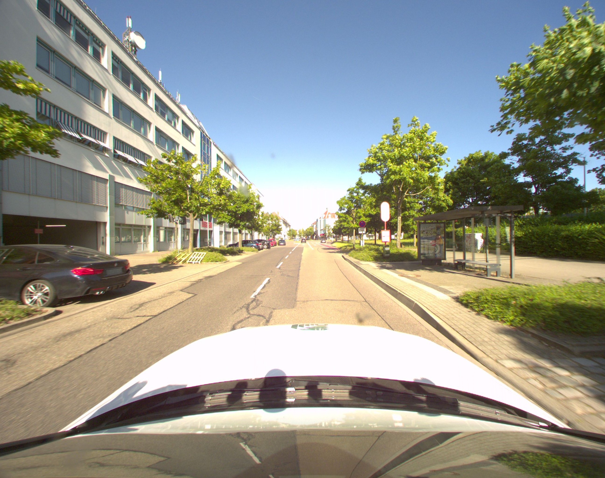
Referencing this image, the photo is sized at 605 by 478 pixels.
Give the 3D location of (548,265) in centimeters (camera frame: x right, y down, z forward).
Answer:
(1029, 117, 965)

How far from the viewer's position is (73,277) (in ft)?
17.2

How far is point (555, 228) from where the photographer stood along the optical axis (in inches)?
494

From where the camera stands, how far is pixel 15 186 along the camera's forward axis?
41.4 ft

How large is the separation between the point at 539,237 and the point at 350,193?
16692mm

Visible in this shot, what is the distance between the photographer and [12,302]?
4.42 m

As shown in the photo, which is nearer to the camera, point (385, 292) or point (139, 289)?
point (385, 292)

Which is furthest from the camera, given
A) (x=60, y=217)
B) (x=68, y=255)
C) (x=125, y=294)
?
(x=60, y=217)

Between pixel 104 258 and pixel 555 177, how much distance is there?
96.7 ft

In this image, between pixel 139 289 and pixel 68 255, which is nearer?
pixel 68 255

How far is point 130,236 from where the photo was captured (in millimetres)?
21270

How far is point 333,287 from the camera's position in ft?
22.9

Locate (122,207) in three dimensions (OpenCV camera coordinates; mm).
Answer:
(-16308, -2650, 20051)

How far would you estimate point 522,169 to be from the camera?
18688 mm

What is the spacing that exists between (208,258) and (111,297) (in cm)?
863

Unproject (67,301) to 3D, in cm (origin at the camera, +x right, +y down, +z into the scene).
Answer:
(-597, 157, 563)

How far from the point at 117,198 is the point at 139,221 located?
3.23 metres

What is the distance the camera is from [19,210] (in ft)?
42.0

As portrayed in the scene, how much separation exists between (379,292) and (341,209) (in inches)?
901

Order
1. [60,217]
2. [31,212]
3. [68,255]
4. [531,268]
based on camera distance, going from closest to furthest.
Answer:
[68,255] < [531,268] < [31,212] < [60,217]

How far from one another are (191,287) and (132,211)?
1927cm

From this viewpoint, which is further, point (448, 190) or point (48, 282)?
point (448, 190)

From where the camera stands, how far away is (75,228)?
724 inches
